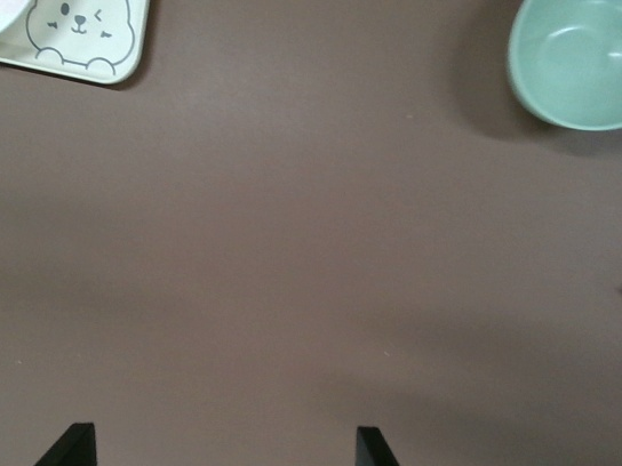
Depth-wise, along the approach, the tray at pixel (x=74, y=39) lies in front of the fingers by 293 millimeters.
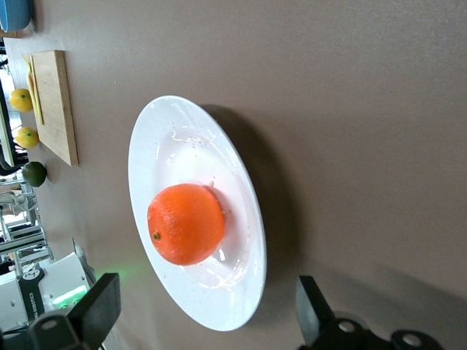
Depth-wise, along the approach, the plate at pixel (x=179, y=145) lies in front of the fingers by 155 millimeters.
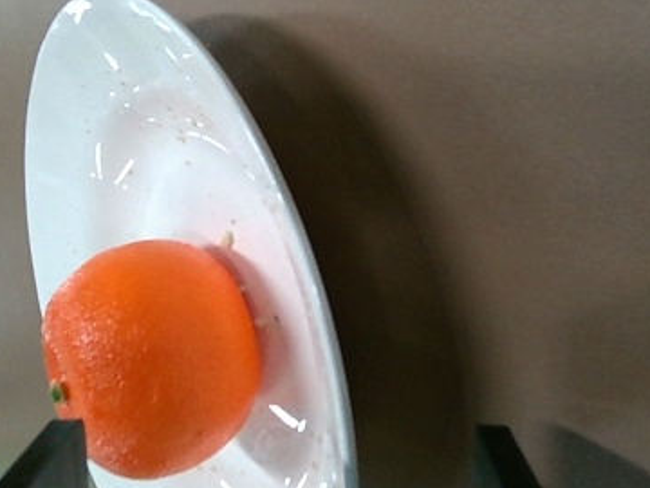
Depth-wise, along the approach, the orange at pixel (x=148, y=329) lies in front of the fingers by 38 millimeters.
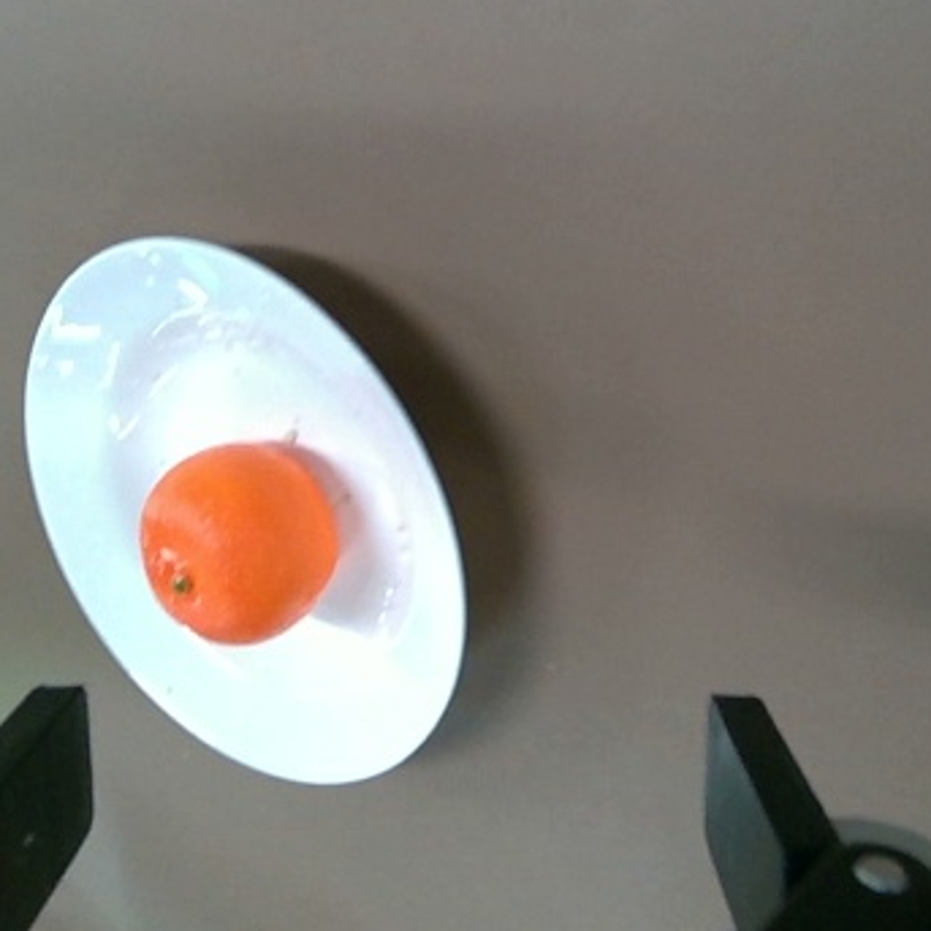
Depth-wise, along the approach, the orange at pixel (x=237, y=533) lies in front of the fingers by 203 millimeters.
